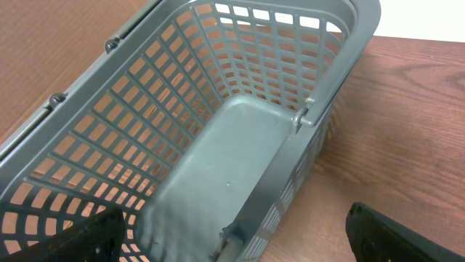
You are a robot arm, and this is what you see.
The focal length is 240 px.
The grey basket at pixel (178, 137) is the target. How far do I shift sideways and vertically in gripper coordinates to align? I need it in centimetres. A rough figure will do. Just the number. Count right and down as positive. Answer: [-11, 14]
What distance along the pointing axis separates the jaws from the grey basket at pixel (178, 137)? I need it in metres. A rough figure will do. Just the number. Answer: 0.34
